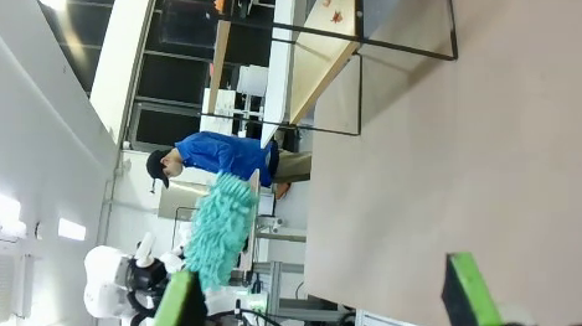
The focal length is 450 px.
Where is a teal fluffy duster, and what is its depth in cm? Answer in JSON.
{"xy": [222, 216], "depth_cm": 73.8}
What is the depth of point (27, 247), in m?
3.156
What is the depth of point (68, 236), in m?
4.020
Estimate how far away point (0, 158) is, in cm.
268.3
